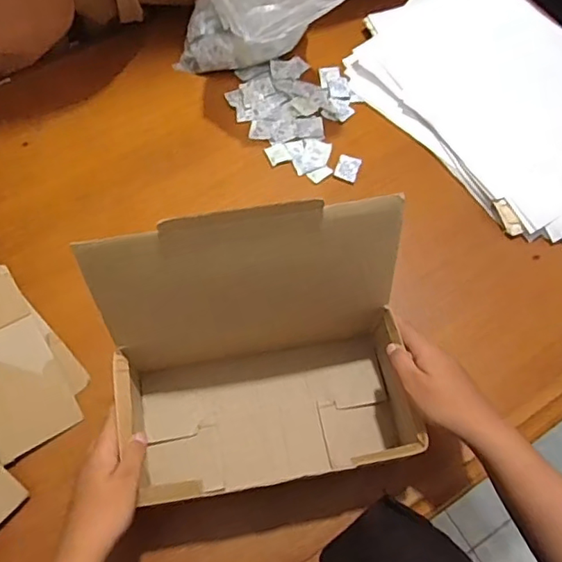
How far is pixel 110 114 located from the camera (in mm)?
762

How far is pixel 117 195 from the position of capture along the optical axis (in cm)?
71.6

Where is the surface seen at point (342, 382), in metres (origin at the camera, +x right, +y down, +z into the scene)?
(0.068, 0.114, 0.608)

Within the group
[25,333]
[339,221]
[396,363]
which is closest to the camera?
[339,221]

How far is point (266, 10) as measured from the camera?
0.638 m

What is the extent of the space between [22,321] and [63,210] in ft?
0.538

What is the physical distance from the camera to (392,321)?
0.539 m

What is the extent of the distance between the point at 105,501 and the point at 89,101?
1.869ft

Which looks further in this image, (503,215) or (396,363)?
(503,215)

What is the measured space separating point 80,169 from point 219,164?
0.615ft

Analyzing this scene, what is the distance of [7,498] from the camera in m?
0.538

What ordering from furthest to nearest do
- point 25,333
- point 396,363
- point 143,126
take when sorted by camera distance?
point 143,126
point 25,333
point 396,363

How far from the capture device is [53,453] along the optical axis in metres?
0.572

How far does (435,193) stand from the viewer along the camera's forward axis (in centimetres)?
69.7

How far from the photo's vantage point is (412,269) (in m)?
0.664

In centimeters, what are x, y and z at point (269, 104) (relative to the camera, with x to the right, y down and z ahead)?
(-1.5, -24.5, 75.5)

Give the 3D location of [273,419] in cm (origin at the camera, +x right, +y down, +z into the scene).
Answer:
(-0.8, 15.1, 59.3)

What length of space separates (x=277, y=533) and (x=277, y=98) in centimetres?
55.3

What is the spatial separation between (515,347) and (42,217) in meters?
0.602

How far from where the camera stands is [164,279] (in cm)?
45.6

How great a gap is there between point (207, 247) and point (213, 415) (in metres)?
0.231

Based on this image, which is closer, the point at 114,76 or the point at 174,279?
the point at 174,279

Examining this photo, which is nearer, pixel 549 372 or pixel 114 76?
pixel 549 372
